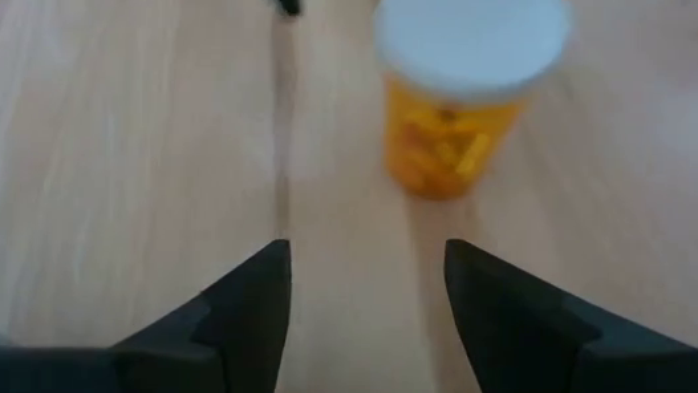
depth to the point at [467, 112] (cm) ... 10
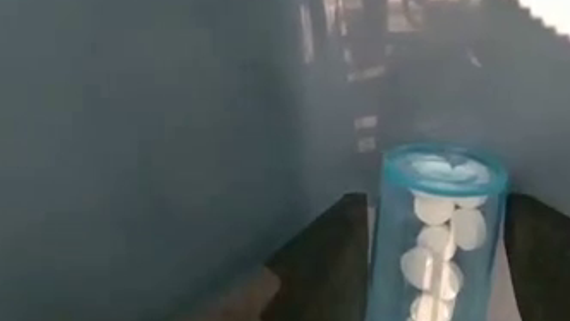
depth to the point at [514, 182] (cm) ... 10
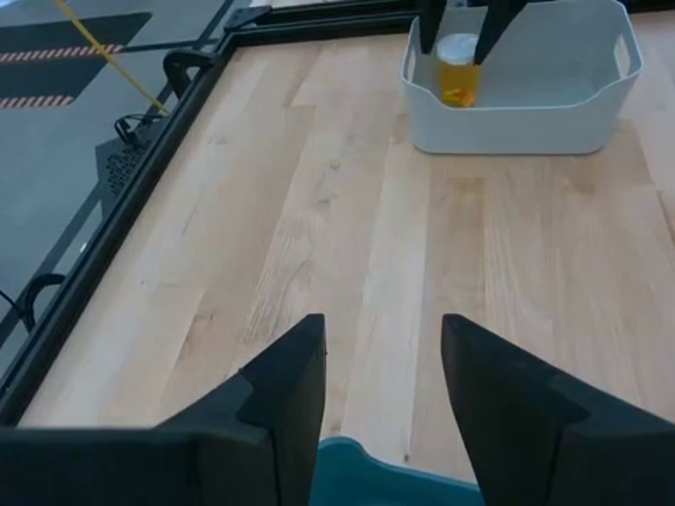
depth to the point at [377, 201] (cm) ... 43
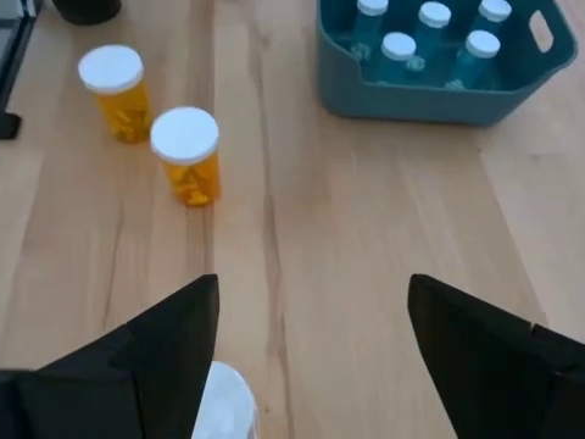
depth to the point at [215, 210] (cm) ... 31
